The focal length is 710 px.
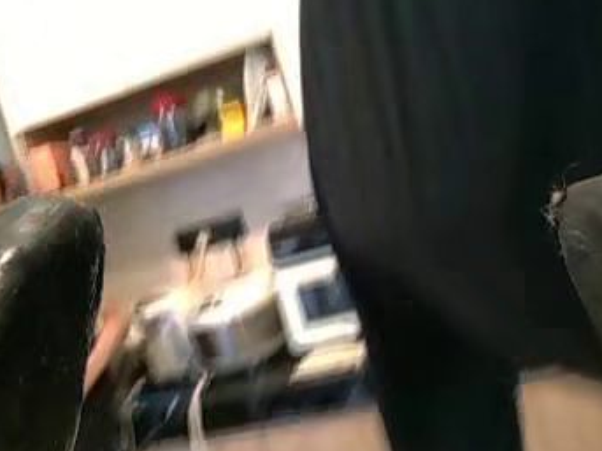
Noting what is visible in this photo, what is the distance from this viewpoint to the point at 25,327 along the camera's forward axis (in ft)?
0.224

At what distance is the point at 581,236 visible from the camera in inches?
3.75

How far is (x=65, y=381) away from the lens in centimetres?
7.6

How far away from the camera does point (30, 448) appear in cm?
6.8

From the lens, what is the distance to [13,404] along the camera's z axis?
65mm

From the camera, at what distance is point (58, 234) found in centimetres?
7.9

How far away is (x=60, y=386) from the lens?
0.075m

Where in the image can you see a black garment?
[495,141]

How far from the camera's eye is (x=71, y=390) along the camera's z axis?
79 mm
